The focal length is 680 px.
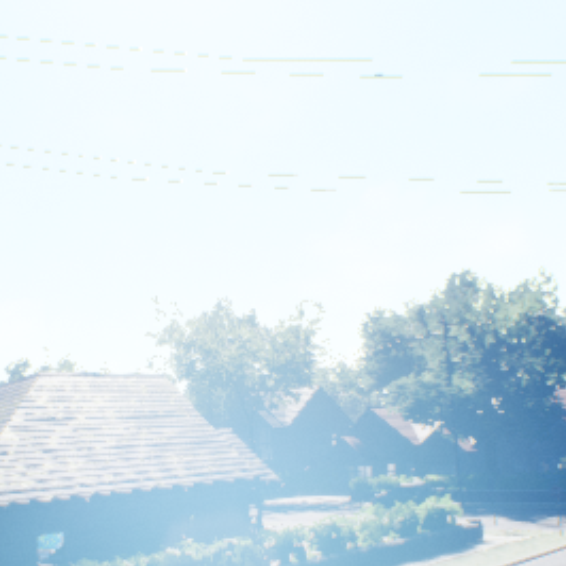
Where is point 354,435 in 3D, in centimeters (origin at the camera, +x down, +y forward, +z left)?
(1506, 6449, -664)

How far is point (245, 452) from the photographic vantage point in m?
25.4

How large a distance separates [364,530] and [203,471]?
7026 mm

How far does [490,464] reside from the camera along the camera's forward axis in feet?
155

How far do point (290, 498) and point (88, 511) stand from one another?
4318 centimetres

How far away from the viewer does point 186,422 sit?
25.0 m

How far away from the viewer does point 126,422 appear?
76.2 feet

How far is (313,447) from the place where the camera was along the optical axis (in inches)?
2865

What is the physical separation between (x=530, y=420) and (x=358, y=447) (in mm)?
19799

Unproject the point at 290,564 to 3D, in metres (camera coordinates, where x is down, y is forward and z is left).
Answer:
(8.76, 19.82, -0.24)

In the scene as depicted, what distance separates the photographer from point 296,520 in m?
40.4

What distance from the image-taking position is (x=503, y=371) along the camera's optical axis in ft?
159

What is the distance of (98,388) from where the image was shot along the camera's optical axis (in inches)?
975

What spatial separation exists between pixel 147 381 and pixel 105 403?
319 centimetres

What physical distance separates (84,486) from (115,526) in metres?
1.63

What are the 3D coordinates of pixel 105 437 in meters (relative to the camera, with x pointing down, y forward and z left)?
(5.28, 21.76, 5.98)

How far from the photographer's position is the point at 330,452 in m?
64.0

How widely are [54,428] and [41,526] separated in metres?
4.11
